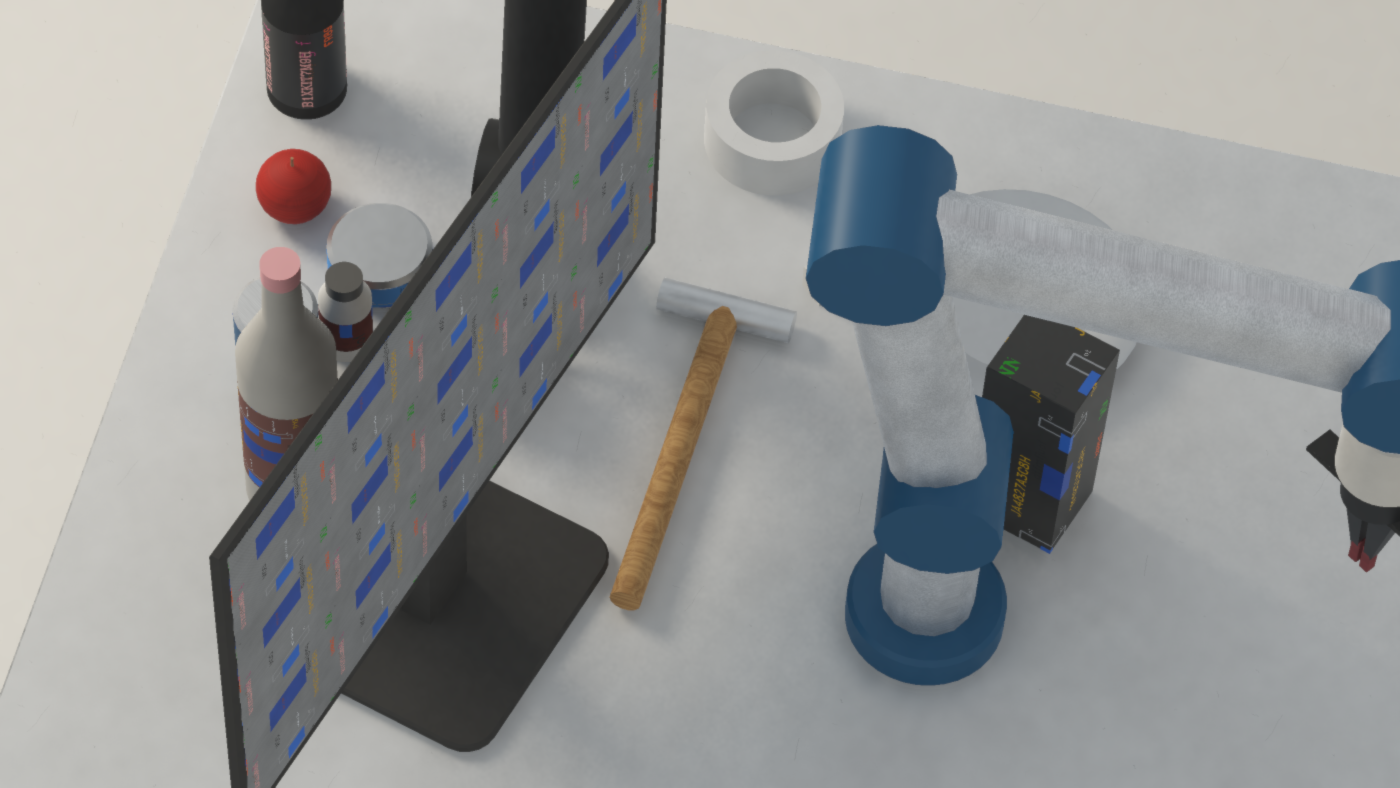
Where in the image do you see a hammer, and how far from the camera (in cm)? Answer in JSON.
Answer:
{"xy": [689, 415], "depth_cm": 377.7}

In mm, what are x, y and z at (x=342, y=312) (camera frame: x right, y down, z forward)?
(-281, -64, 3770)

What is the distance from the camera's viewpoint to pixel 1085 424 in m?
3.632

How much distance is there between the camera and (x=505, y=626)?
144.97 inches

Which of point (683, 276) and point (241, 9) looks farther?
point (241, 9)

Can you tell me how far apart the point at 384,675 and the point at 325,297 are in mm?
318

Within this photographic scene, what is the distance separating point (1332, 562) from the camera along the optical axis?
3753 mm

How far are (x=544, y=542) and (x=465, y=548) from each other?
77 millimetres

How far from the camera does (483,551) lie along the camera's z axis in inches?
146.41

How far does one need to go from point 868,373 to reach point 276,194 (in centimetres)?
66.0

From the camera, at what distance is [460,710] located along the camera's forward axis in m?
3.640

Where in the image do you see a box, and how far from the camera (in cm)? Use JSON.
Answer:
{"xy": [1051, 422], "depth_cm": 360.7}

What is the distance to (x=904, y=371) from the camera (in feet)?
11.050

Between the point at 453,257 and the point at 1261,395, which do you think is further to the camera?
the point at 1261,395

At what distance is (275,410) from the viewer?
141.86 inches

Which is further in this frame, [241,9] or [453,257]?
[241,9]

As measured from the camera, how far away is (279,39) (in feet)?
12.708

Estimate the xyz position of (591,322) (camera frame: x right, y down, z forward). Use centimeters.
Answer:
(-8.3, -5.5, 368.1)

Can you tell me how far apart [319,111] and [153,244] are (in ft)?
2.676
